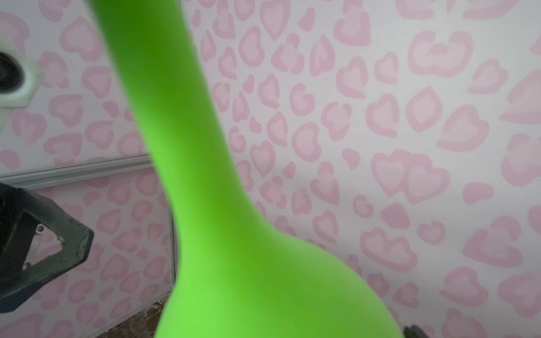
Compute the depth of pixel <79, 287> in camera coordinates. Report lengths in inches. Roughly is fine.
28
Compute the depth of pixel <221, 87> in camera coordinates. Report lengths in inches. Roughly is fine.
26
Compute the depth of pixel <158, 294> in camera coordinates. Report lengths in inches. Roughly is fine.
35
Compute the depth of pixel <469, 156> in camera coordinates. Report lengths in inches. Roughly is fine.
15
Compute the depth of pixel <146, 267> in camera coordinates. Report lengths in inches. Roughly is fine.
33
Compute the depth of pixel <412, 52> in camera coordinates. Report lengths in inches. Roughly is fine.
16
